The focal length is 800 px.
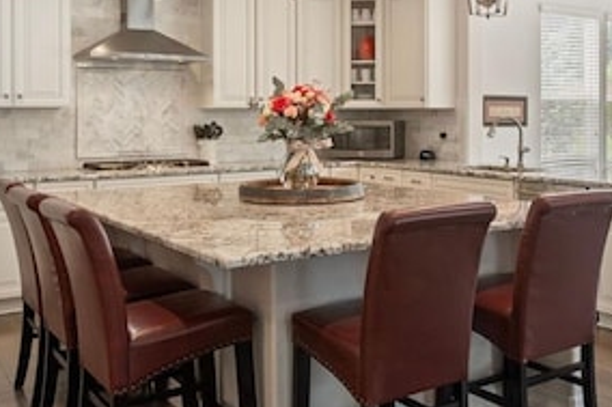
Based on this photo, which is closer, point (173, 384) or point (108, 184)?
point (173, 384)

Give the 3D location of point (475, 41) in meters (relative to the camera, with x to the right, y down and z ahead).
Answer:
(1.38, -1.32, 6.34)

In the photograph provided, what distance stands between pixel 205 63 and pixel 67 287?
3.66 m

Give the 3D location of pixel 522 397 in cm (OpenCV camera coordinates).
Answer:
(77, 69, 282)

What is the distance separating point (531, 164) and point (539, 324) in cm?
429

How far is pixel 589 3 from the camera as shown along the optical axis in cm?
718

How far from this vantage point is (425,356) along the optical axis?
8.41 ft

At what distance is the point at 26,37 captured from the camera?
5.85m

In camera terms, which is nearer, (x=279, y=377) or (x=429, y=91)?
(x=279, y=377)

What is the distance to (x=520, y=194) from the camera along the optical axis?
4910 millimetres

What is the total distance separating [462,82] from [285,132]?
2991mm

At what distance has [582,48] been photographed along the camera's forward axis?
7.19m

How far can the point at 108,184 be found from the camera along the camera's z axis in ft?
19.1

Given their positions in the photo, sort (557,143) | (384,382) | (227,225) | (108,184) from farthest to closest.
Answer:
(557,143) > (108,184) > (227,225) > (384,382)

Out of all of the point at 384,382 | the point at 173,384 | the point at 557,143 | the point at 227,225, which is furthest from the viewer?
the point at 557,143

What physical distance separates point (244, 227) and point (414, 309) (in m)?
0.81

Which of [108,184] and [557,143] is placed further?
[557,143]

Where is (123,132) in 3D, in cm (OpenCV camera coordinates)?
(-137, -56, 649)

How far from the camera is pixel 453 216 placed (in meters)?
2.43

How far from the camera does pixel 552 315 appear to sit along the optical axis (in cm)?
285

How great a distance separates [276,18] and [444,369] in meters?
4.54

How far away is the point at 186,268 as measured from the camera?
3.67 m

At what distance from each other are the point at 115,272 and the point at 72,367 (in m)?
0.72
